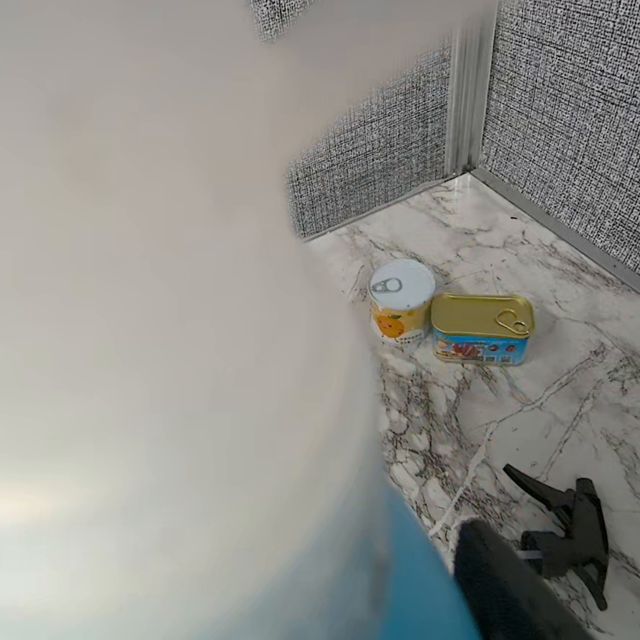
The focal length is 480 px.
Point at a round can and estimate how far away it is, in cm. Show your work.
Position in the image: (403, 281)
Edges: (371, 302), (429, 302)
Span in the image = 429 - 371 = 58 px
Real span ≈ 6.3 cm
Depth = focal length × real span / span in the image = 480 × 6.3 / 58 = 52.1 cm
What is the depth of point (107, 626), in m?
0.069
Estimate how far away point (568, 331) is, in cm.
54.7
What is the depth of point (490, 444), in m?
0.473
